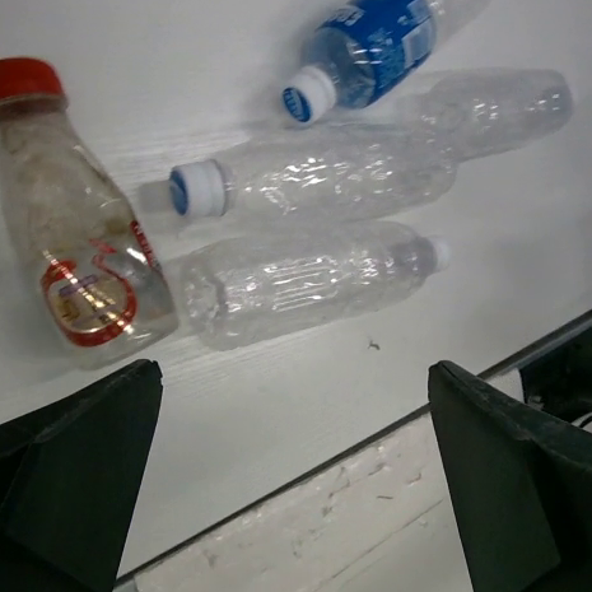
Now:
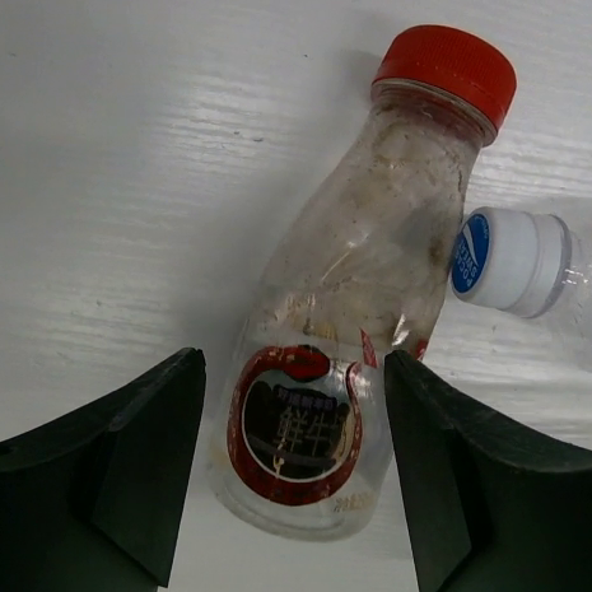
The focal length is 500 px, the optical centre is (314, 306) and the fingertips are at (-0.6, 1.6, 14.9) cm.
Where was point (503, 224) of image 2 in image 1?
[187, 172]
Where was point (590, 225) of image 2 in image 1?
[231, 158]
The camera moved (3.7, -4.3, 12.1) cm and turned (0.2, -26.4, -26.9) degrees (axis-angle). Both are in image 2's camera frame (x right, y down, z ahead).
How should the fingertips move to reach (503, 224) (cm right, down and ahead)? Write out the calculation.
Match in image 1: (187, 172)
Lens distortion: small
Without the rotation = (187, 172) rotated by (-0.2, 26.4, 26.9) degrees = (489, 182)
Shift in y = 182 − 224 = -42 px
Pixels from centre = 182 − 306 = -124 px
Depth = (focal length × move down − pixels from centre × move ahead) ÷ shift = (500 × (-4.3) − (-124) × 12.1) ÷ (-42) = (-2150 − (-1500.4)) ÷ (-42) = -649.6 ÷ (-42) = 15.5 cm
Right of the camera = (x − centre x) × depth ÷ focal length = (503 − 314) × 15.5 ÷ 500 = 5.9 cm
Down from the camera = (y − centre y) × depth ÷ focal length = (224 − 306) × 15.5 ÷ 500 = -2.5 cm
Offset = (right, down, depth) − fingertips = (5.9, -2.5, 15.5) − (-0.6, 1.6, 14.9) = (6.5, -4.1, 0.6) cm
Between the fingers? no
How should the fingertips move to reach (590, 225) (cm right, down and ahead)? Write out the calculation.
Match in image 1: (231, 158)
Lens distortion: too large to triangulate
Depth ≈ 17.8 cm
Right of the camera = (x − centre x) × depth ÷ focal length = (590 − 314) × 17.8 ÷ 500 = 9.8 cm
Down from the camera = (y − centre y) × depth ÷ focal length = (225 − 306) × 17.8 ÷ 500 = -2.9 cm
Offset = (right, down, depth) − fingertips = (9.8, -2.9, 17.8) − (-0.6, 1.6, 14.9) = (10.4, -4.5, 2.9) cm
Between the fingers? no
